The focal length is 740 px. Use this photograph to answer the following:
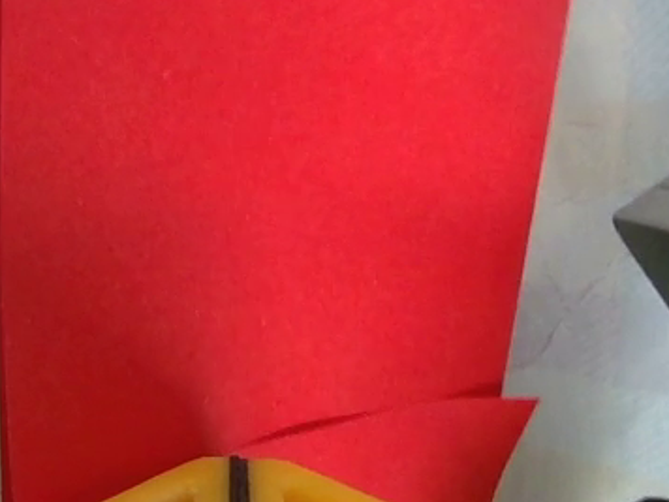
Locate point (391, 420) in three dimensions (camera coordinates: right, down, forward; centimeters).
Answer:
(0.9, 2.7, 12.3)

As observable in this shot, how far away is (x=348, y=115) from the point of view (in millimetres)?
105

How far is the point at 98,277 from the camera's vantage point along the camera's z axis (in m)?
0.08

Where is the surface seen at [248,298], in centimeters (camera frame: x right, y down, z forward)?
(-1.1, 0.6, 9.6)

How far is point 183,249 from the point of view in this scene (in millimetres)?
86

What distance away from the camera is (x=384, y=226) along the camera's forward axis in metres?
0.12

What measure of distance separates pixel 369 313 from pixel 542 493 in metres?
0.09

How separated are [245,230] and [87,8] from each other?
3.4 centimetres

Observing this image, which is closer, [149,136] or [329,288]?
[149,136]

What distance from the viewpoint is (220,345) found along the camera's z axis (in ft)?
0.30

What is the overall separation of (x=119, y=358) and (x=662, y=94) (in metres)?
0.19

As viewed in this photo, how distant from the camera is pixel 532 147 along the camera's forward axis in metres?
0.14

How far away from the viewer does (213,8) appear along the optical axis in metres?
0.09

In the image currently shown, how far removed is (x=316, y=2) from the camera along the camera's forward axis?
0.318 ft

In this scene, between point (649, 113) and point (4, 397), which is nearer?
point (4, 397)

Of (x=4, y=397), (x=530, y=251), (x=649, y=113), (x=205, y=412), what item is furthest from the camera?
(x=649, y=113)

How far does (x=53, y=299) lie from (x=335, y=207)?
4.5 cm

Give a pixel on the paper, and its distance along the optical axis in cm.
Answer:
(267, 126), 9.4 cm
